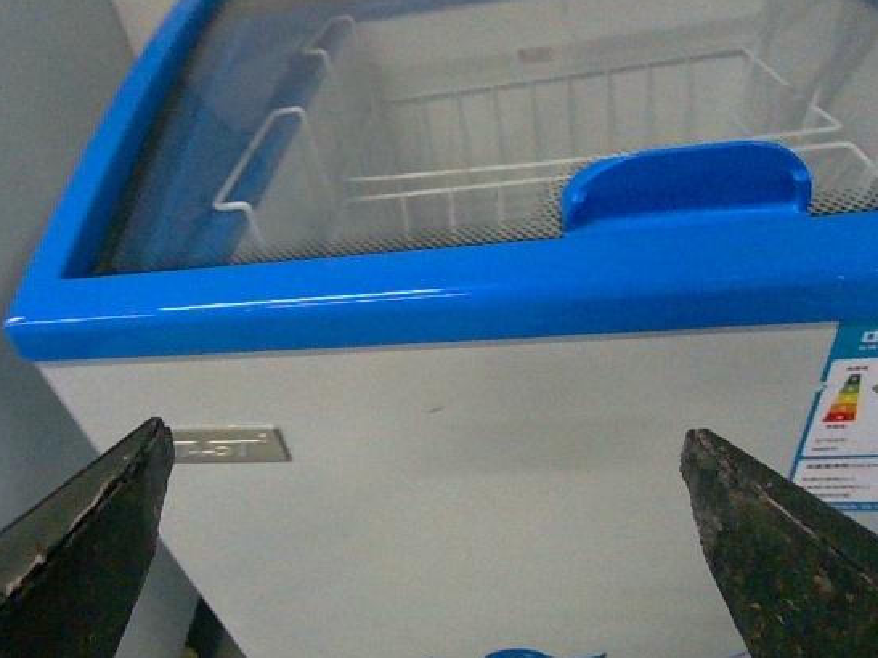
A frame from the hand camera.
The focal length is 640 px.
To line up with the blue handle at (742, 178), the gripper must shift right.
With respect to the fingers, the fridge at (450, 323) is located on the right.
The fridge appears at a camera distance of 22.1 cm.
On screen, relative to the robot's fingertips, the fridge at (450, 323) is higher.
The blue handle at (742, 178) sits 20.4 cm from the camera.
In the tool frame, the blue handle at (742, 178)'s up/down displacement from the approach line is 0.4 cm up.
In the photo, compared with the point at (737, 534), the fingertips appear higher.
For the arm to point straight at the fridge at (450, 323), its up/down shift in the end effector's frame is 4.4 cm down.
